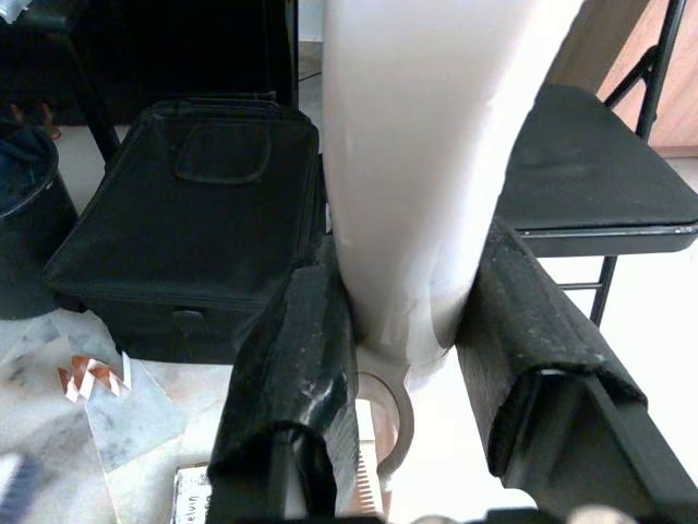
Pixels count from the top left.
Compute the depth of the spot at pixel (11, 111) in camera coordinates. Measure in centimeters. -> Estimated at 106.4 cm.
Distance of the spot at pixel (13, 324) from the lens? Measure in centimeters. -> Approximately 83.3 cm.
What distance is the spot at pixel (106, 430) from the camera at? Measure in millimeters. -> Somewhere near 730 mm.
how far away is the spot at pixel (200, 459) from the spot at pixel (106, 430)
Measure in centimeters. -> Best guess: 16.7 cm.
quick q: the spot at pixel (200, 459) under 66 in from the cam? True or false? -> True.
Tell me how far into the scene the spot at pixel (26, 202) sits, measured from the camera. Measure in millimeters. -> The depth is 669 mm.
